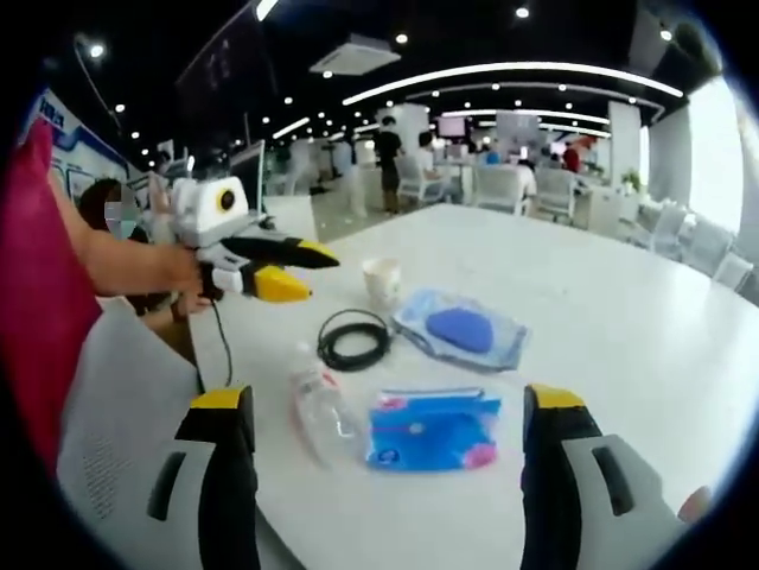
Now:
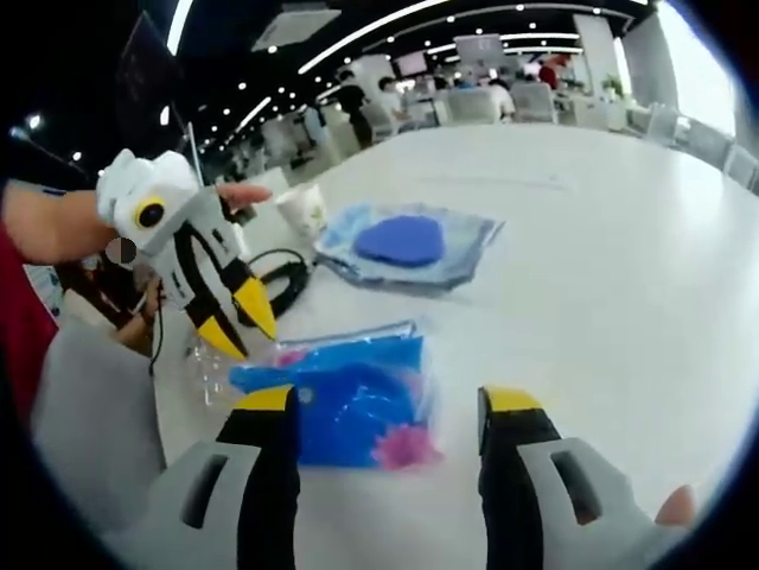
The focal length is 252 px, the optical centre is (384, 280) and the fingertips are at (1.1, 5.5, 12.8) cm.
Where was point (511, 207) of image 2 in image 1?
[536, 315]
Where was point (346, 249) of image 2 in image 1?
[421, 326]
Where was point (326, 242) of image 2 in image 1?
[404, 316]
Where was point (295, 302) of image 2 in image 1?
[383, 360]
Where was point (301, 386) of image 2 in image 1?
[414, 421]
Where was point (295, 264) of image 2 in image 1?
[377, 327]
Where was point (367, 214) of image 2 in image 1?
[433, 298]
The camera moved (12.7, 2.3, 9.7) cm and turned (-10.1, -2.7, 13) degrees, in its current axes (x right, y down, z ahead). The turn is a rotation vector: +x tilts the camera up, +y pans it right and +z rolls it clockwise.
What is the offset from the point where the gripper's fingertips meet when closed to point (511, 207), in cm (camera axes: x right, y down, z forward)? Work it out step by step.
Same point in image 1: (536, 315)
Lens distortion: too large to triangulate
Depth ≈ 27.6 cm
Right of the camera ≈ 15.8 cm
Down from the camera ≈ -9.1 cm
Offset = (right, down, depth) - fingertips = (15.8, -9.1, 27.6) - (1.1, 5.5, 12.8) = (14.7, -14.6, 14.8) cm
Would closing now pinch that exact spot? no
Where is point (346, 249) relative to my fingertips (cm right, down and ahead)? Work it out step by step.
Same point in image 1: (421, 326)
Lens distortion: small
Corrected for the turn = (421, 326) rotated by (10.1, 2.7, -13) degrees = (437, 271)
Disparity in x = 437 - 346 = 91 px
Pixels from centre = 437 - 384 = 53 px
Depth = (focal length * move right - pixels from centre * move ahead) / disparity = (252 * 12.7 - 53 * 9.7) / 91 = (3200.4 - 514.1) / 91 = 2686.3 / 91 = 29.5 cm
Right of the camera = (x - centre x) * depth / focal length = (346 - 384) * 29.5 / 252 = -4.4 cm
Down from the camera = (y - centre y) * depth / focal length = (249 - 280) * 29.5 / 252 = -3.6 cm
Offset = (right, down, depth) - fingertips = (-4.4, -3.6, 29.5) - (1.1, 5.5, 12.8) = (-5.5, -9.1, 16.7) cm
Would closing now pinch that exact spot? no
